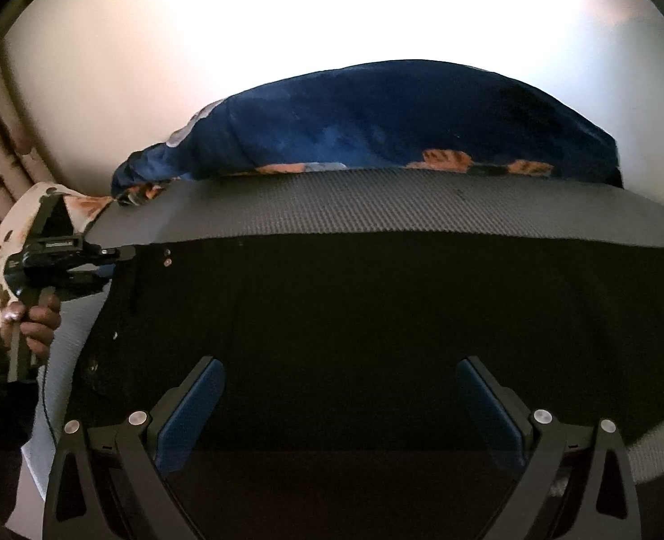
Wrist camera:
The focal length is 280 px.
What's the distance from my viewpoint to the grey mat at <386, 202>? Answer: 25.8 cm.
